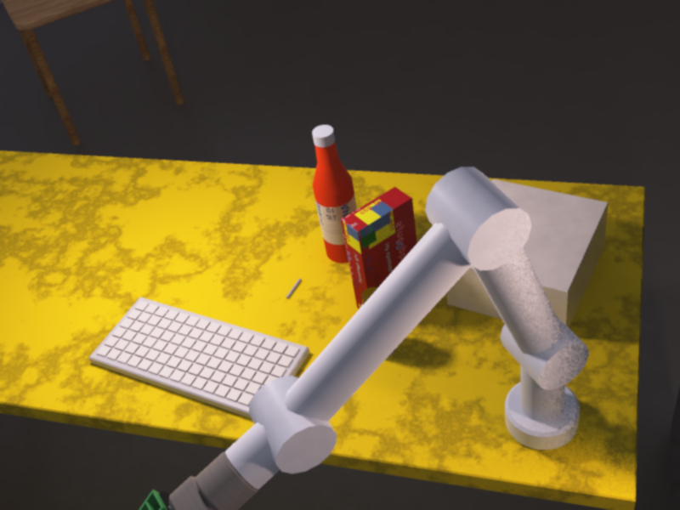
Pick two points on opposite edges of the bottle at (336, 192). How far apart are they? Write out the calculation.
Physical span ≈ 5.7 cm
Edges: (315, 197), (353, 190)
Span in pixels = sqrt((353 - 315)^2 + (197 - 190)^2) = 39 px
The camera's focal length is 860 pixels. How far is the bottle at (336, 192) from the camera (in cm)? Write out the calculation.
Depth = focal length * physical span / span in pixels = 860 * 5.7 / 39 = 125.7 cm
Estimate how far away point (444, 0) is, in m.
3.285
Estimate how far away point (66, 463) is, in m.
1.961
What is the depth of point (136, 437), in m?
1.987
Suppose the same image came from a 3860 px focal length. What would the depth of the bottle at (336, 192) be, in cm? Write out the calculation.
Depth = focal length * physical span / span in pixels = 3860 * 5.7 / 39 = 564.2 cm
